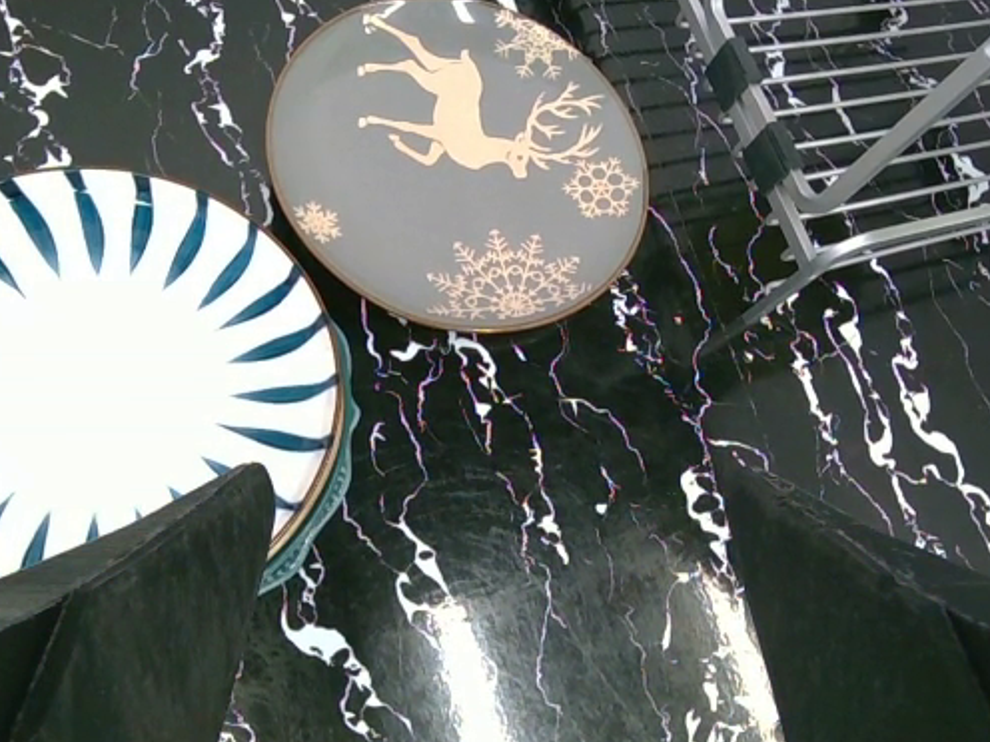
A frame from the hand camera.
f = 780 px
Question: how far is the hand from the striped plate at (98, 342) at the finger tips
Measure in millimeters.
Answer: 262 mm

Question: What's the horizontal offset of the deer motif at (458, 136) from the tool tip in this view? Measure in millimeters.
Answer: 33 mm to the left

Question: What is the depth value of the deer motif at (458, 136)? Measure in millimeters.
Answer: 446 mm

